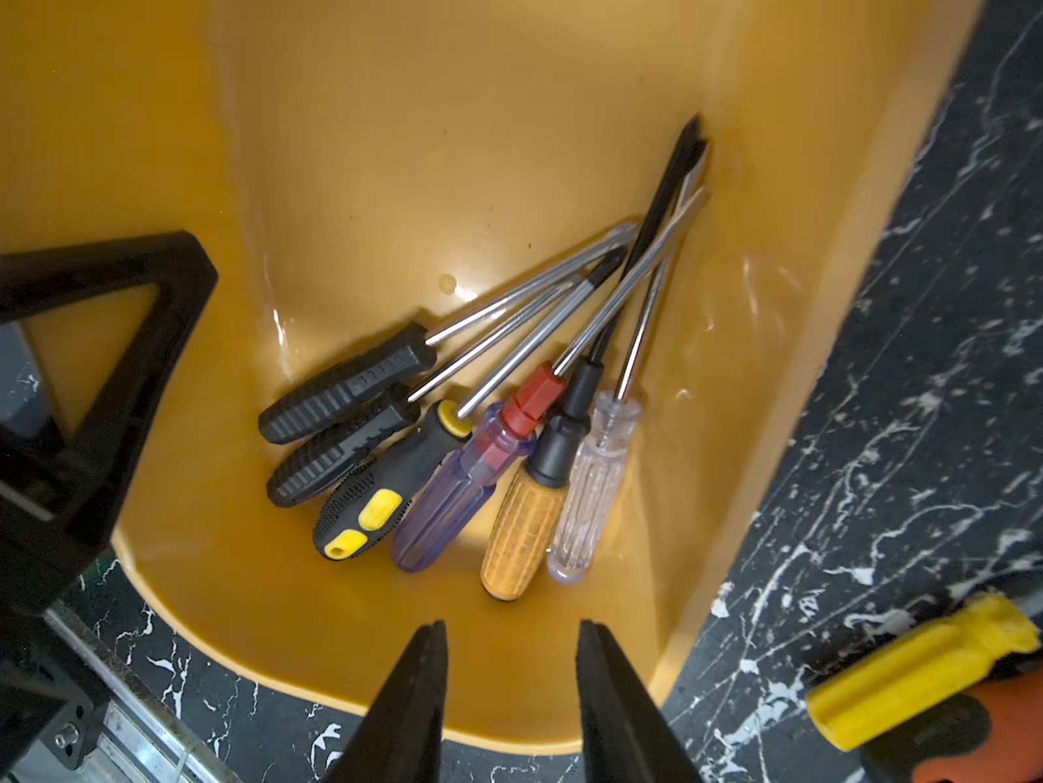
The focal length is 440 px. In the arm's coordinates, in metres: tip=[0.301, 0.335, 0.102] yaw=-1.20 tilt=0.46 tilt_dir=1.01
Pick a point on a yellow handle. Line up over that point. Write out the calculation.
Yellow handle: at (946, 654)
Going straight down, the gripper lands at: (568, 530)
Offset right in the image ≈ 0.118 m
Offset up in the image ≈ -0.028 m
Image right, in the arm's axes = (cos(yaw), sin(yaw)) = (cos(-1.20), sin(-1.20)) = (0.362, -0.932)
Image up, in the arm's axes = (-sin(yaw), cos(yaw)) = (0.932, 0.362)
Move = offset right × image right + offset up × image up = 0.118 × (0.362, -0.932) + (-0.028) × (0.932, 0.362) = (0.017, -0.120) m
Goal = tip + move = (0.301, 0.335) + (0.017, -0.120) = (0.318, 0.215) m
Distance to move = √(0.017² + (-0.120)²) = 0.121 m
Already lined up (within 0.02 m)? 0.121 ≥ 0.02, so no
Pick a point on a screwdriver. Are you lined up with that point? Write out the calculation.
Screwdriver: at (351, 382)
Going straight down, the gripper lands at: (568, 530)
Offset right in the image ≈ -0.072 m
Offset up in the image ≈ 0.049 m
Image right, in the arm's axes = (cos(yaw), sin(yaw)) = (cos(-1.20), sin(-1.20)) = (0.362, -0.932)
Image up, in the arm's axes = (-sin(yaw), cos(yaw)) = (0.932, 0.362)
Move = offset right × image right + offset up × image up = -0.072 × (0.362, -0.932) + 0.049 × (0.932, 0.362) = (0.020, 0.085) m
Goal = tip + move = (0.301, 0.335) + (0.020, 0.085) = (0.321, 0.420) m
Distance to move = √(0.020² + 0.085²) = 0.087 m
Lined up (within 0.02 m)? 0.087 ≥ 0.02, so no
